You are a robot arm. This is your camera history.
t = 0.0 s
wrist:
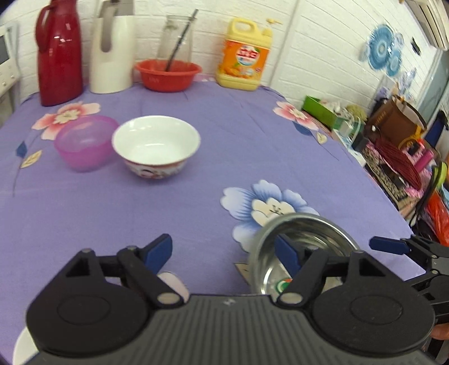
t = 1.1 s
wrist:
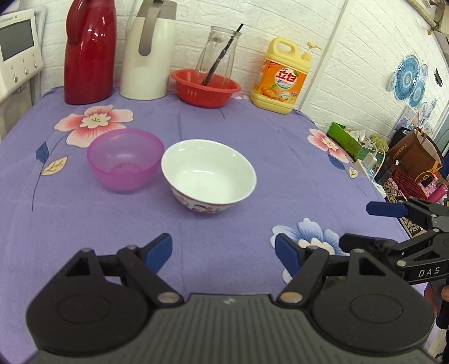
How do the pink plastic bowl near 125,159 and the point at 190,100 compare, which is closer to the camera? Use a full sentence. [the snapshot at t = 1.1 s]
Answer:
The nearer to the camera, of the pink plastic bowl near 125,159 and the point at 190,100, is the pink plastic bowl near 125,159.
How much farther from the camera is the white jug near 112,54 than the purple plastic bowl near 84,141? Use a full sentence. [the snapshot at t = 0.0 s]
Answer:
Relative to the purple plastic bowl near 84,141, the white jug near 112,54 is further back by 0.090 meters.
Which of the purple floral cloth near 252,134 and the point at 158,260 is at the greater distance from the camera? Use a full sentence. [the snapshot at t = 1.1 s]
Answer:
Looking at the purple floral cloth near 252,134 and the point at 158,260, the one further back is the purple floral cloth near 252,134.
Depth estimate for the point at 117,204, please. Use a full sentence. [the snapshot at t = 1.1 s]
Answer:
Judging by eye, the point at 117,204 is 0.222 meters from the camera.
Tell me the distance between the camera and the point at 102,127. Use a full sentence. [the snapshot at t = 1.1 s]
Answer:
Along the camera's viewing axis, the point at 102,127 is 0.317 meters out.
